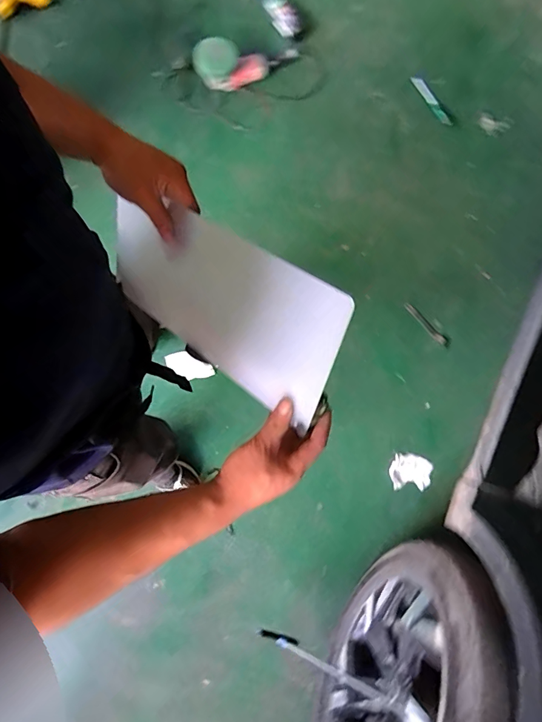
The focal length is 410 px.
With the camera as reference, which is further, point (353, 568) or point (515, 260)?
point (515, 260)

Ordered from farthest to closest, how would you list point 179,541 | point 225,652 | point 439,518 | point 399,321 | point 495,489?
1. point 399,321
2. point 439,518
3. point 225,652
4. point 495,489
5. point 179,541

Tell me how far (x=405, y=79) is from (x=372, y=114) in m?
0.29

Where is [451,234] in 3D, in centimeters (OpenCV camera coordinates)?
(75.5, -53.2, 169.8)

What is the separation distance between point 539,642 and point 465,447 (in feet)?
2.87

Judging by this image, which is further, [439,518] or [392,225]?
[392,225]

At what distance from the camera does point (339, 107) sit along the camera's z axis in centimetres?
174.4

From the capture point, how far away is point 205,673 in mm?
1310

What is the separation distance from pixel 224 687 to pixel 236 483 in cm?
126.9

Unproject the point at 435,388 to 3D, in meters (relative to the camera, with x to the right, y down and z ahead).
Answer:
(0.630, 0.106, 1.551)

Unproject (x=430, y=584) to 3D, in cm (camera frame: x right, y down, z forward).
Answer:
(40.6, 56.8, 103.0)

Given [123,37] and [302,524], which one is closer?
[302,524]

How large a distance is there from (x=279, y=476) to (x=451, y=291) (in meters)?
1.48

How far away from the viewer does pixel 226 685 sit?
1.31 m

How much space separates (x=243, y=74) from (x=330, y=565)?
1.96 metres

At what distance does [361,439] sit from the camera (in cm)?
151.0

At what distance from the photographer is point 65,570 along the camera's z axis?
368mm

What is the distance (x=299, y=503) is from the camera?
1480mm

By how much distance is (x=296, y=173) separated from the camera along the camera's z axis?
1.71m

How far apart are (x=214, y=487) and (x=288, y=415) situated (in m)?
0.11

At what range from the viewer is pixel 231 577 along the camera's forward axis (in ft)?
4.46

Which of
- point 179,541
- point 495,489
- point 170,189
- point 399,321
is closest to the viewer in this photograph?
point 179,541

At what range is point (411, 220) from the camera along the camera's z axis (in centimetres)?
170.5
